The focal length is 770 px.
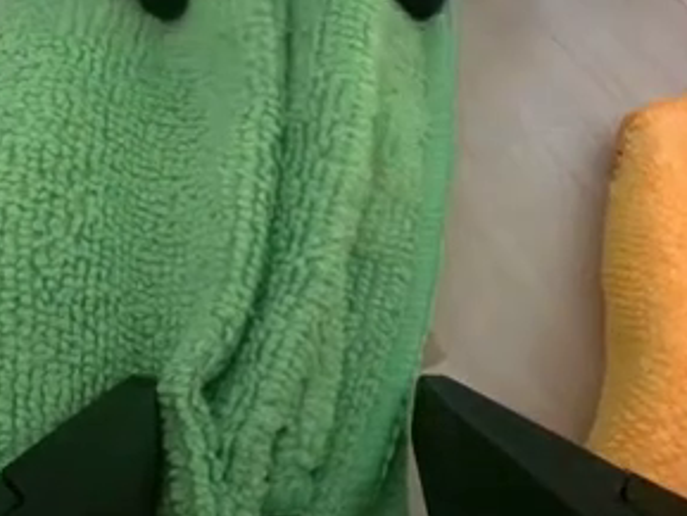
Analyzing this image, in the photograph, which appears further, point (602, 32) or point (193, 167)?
point (602, 32)

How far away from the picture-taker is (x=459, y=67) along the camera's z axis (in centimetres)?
16.2

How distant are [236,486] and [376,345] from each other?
1.17 inches

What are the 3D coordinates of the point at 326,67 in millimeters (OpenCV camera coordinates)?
(-3, -28, 116)

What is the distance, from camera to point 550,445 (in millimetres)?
86

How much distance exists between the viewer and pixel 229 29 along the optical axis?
0.117 meters

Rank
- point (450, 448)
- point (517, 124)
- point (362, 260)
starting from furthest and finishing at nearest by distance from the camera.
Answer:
point (517, 124), point (362, 260), point (450, 448)

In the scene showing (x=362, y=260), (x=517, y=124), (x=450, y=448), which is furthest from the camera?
(x=517, y=124)

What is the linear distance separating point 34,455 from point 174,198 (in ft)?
0.154

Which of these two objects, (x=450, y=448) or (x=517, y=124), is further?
(x=517, y=124)

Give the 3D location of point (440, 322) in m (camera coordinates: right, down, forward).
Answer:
(0.016, 0.011, 0.135)

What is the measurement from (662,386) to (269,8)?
0.257 ft

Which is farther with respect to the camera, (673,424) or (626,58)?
(626,58)

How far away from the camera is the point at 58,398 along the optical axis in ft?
0.309

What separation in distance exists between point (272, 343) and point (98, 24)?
0.059 metres

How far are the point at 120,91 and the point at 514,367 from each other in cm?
7.8

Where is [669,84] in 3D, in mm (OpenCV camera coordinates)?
(65, -35, 169)

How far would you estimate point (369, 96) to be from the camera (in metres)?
0.117

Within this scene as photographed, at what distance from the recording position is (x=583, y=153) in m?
0.157

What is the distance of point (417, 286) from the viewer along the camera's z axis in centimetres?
12.0

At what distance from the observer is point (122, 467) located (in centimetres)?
7.6

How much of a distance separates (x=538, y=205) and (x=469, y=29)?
4.3cm

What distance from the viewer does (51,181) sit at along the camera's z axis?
0.340 ft
